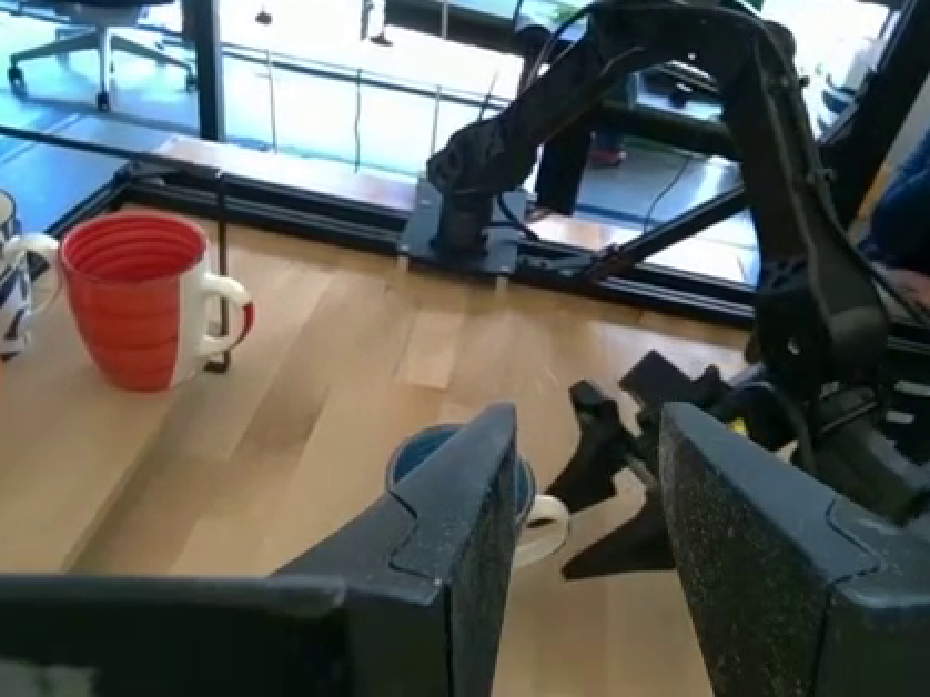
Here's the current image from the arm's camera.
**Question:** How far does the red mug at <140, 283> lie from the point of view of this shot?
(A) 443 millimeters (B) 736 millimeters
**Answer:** A

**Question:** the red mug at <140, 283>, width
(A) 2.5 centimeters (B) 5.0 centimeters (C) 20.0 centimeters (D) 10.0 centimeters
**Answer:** D

